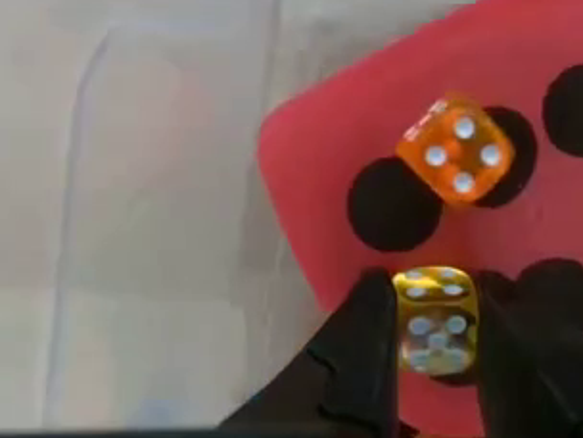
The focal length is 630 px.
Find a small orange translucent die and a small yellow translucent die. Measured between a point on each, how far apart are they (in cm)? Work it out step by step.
Small orange translucent die: pixel (455, 154), depth ~ 10.8 cm
Small yellow translucent die: pixel (438, 317), depth ~ 9.8 cm
Offset in the image plane ~ 2.6 cm
Depth offset = 10.8 - 9.8 = 1.0 cm
Straight-line distance = sqrt(offset in the image plane**2 + depth offset**2) = sqrt(2.6**2 + 1.0**2) = 2.8 cm
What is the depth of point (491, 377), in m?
0.088
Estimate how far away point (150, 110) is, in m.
0.181
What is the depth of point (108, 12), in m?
0.175
